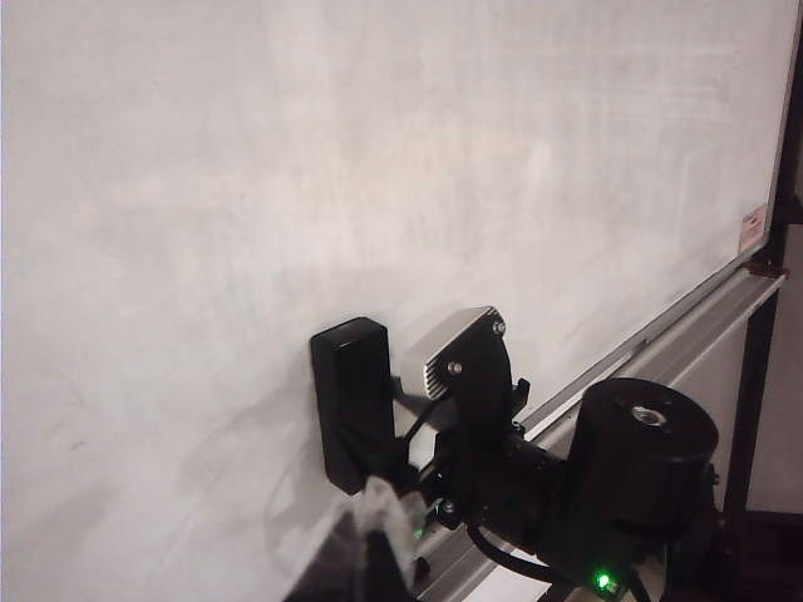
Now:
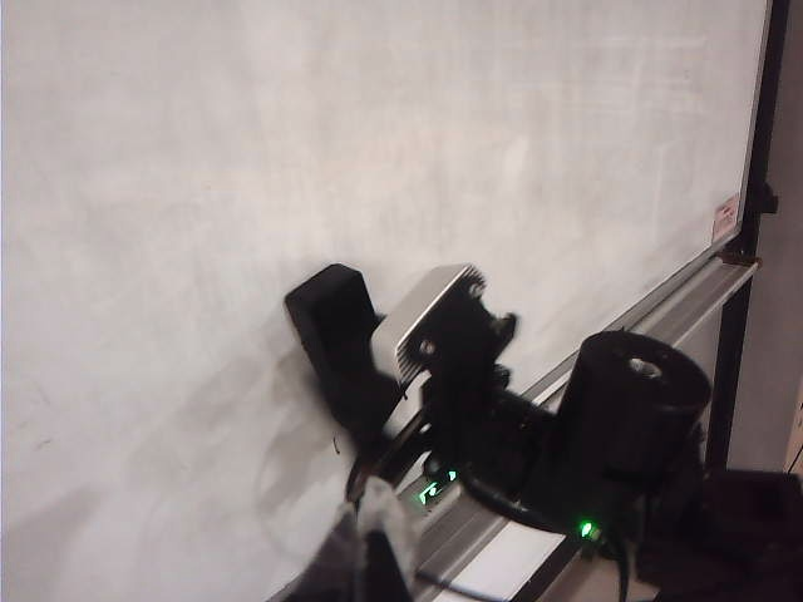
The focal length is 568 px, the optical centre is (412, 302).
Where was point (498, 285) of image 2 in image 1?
[521, 295]
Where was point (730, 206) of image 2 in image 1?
[757, 216]
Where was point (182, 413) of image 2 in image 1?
[211, 417]
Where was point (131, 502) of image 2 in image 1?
[160, 504]
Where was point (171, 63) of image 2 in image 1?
[209, 74]
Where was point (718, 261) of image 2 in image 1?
[744, 272]
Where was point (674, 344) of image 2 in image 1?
[699, 355]
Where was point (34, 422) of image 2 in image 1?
[69, 423]
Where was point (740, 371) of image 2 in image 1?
[765, 384]
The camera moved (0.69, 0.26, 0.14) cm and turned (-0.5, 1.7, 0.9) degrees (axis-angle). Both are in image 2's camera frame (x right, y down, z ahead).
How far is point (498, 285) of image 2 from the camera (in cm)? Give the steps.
Match in image 1: (521, 295)
Lens distortion: small
Without the rotation = (521, 295) rotated by (0.5, -1.7, -0.9) degrees = (503, 289)
Parallax in x = 503 - 498 = 5 px, too small to triangulate
Depth ~ 52.1 cm
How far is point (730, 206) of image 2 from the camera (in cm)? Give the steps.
Match in image 1: (757, 216)
Lens distortion: small
Without the rotation = (757, 216) rotated by (0.5, -1.7, -0.9) degrees = (733, 207)
Parallax in x = 733 - 730 = 3 px, too small to triangulate
Depth ~ 88.6 cm
